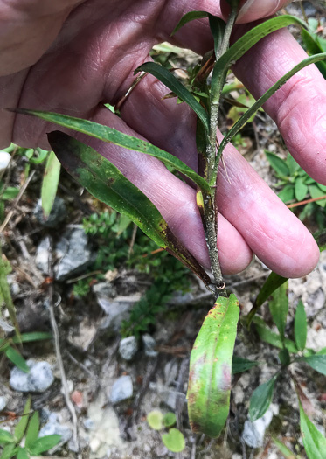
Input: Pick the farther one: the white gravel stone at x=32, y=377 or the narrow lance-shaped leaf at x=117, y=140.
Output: The white gravel stone is further.
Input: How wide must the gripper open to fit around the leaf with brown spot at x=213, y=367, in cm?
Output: Close to 1.4 cm.
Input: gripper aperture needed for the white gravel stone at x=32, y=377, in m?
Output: Looks like 0.016 m.
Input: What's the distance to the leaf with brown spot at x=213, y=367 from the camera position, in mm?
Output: That's 194 mm.
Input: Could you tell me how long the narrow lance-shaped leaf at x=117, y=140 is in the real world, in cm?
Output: It's 7.3 cm long.
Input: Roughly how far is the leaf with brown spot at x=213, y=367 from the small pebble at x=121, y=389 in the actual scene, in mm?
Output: Straight line: 113 mm.
